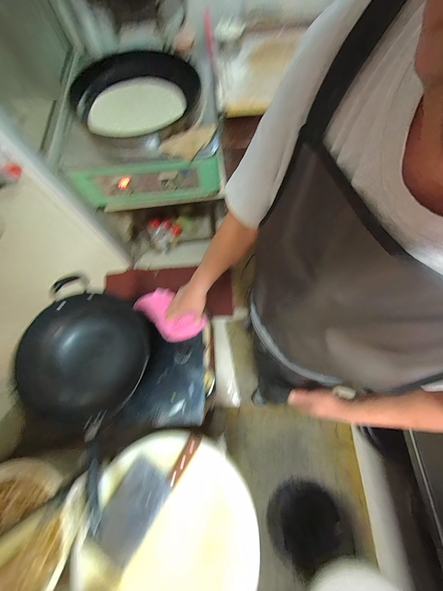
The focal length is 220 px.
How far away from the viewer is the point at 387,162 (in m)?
0.157

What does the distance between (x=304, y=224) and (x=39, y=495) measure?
29.17 inches

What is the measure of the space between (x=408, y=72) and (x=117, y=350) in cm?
73.8

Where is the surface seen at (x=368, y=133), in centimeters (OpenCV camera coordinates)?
(11.4, -12.6, 16.7)

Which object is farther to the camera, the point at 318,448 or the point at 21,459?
the point at 318,448

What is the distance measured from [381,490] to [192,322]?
139.1 cm

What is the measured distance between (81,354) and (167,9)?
1222 mm

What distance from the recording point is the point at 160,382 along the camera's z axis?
0.660m

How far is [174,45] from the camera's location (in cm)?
89.8

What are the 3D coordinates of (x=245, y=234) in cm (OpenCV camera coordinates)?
(5.2, -13.0, 46.2)

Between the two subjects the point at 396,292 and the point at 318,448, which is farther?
the point at 318,448

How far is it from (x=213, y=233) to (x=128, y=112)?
836mm

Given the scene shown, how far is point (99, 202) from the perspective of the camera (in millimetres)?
994

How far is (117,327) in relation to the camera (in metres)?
0.667

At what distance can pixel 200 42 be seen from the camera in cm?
87.8

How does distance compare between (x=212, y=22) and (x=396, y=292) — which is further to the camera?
(x=212, y=22)

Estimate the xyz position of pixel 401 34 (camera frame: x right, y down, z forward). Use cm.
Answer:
(12.6, -18.2, 15.1)

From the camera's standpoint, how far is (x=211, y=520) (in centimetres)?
53.2

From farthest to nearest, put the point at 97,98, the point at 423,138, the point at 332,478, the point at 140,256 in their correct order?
1. the point at 140,256
2. the point at 332,478
3. the point at 97,98
4. the point at 423,138

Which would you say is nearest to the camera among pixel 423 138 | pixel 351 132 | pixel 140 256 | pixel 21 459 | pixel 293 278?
pixel 423 138

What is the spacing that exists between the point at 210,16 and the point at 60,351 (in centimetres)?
133.3

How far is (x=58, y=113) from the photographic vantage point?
78.1cm

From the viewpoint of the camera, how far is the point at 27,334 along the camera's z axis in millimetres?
550
